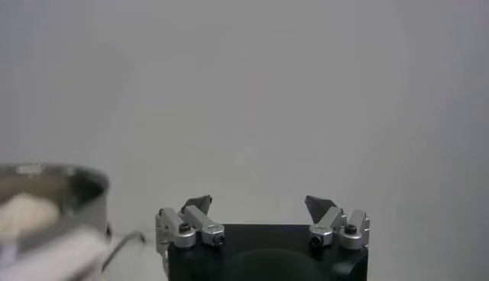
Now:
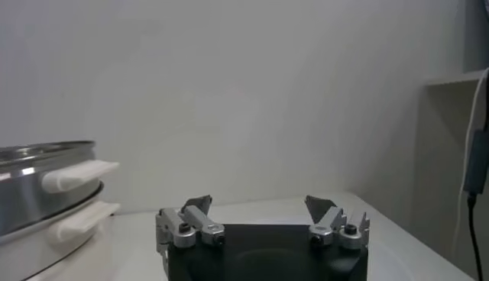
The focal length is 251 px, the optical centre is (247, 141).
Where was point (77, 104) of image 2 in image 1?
[135, 122]
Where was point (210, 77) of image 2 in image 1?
[288, 119]
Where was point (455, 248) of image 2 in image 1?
out of view
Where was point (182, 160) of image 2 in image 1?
[233, 216]
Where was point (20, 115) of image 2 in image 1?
[85, 124]
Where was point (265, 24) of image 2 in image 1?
[385, 56]
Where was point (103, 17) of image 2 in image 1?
[177, 30]
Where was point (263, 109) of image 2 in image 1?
[354, 177]
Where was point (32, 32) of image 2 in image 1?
[109, 41]
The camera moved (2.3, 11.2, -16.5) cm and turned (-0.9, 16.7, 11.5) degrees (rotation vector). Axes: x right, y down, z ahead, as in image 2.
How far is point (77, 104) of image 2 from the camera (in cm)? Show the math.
Same point in image 1: (135, 122)
Lens distortion: small
Without the rotation = (135, 122) rotated by (0.9, -16.7, -11.5) degrees = (29, 150)
Shift in x = 29 - 77 = -48 px
Pixels from centre = 29 - 247 = -218 px
Depth = (focal length * move right - pixels from centre * move ahead) / shift = (251 * 2.3 - (-218) * (-16.5)) / (-48) = (577.3 - 3597) / (-48) = -3019.7 / (-48) = 62.9 cm
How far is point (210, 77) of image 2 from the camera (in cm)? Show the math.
Same point in image 1: (288, 119)
Lens distortion: small
Without the rotation = (288, 119) rotated by (0.9, -16.7, -11.5) degrees = (209, 115)
Shift in y = 115 - 77 = 38 px
Pixels from centre = 115 - 141 = -26 px
Depth = (focal length * move down - pixels from centre * move ahead) / shift = (251 * 11.2 - (-26) * (-16.5)) / 38 = (2811.2 - 429) / 38 = 2382.2 / 38 = 62.7 cm
